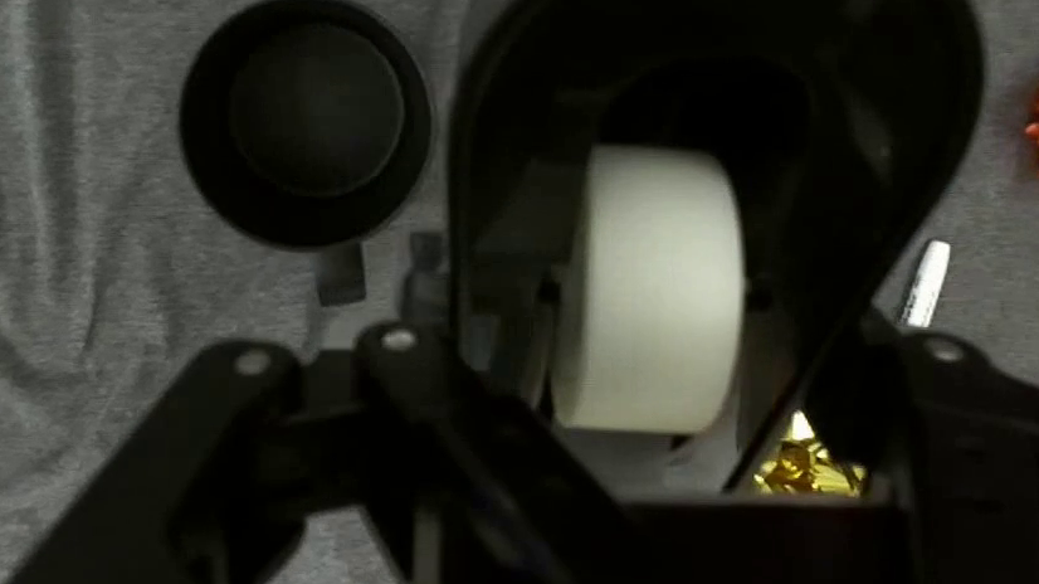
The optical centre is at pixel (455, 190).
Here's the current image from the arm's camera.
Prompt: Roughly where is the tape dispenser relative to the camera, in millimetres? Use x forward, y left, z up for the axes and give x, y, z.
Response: (104, -30, 16)

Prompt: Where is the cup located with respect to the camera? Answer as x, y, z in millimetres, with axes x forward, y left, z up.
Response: (380, 57, 32)

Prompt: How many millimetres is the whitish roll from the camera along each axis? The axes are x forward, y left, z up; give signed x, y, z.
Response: (118, -25, -13)

